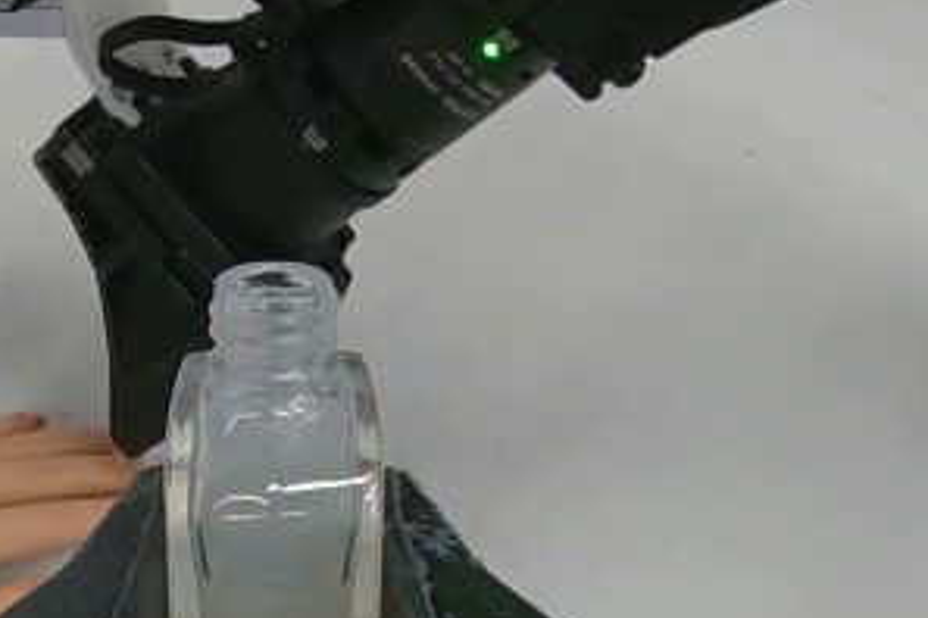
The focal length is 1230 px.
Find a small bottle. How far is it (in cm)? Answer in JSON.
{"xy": [270, 475], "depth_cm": 13.4}
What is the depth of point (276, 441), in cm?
13.6
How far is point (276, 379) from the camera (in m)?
0.14
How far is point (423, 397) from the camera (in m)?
0.50
